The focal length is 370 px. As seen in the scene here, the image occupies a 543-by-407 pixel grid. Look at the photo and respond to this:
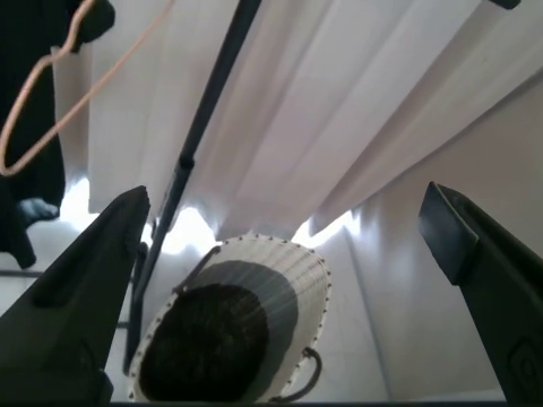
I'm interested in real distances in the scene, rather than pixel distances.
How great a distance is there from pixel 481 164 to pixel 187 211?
980 mm

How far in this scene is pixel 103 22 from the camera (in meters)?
0.537

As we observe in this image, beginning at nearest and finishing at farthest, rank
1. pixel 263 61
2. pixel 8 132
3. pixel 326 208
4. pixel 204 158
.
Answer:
pixel 8 132 < pixel 263 61 < pixel 204 158 < pixel 326 208

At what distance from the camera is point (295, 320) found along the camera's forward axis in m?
0.982

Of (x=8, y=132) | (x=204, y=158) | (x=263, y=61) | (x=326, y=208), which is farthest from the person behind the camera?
(x=326, y=208)

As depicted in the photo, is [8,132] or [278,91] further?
[278,91]

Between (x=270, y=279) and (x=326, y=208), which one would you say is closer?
(x=270, y=279)

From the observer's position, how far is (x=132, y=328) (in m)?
1.062

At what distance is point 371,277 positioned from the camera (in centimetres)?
151.0

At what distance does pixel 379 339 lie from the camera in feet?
4.657

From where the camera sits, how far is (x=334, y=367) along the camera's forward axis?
130.9 cm

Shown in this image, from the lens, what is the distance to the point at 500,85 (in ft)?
3.157

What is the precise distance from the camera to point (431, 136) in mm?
1122

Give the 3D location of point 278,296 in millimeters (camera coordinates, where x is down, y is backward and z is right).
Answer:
(271, -1071, 21)

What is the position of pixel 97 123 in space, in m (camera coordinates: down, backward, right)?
(-0.200, -0.894, -0.434)

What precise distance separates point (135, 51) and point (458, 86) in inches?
30.16

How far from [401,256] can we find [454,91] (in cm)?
68.3

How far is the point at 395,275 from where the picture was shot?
1417 millimetres

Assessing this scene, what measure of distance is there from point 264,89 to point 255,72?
52mm

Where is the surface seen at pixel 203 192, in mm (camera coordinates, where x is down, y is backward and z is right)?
(-37, -1200, -225)

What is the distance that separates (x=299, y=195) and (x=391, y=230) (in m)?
0.478

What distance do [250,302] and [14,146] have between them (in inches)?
30.81
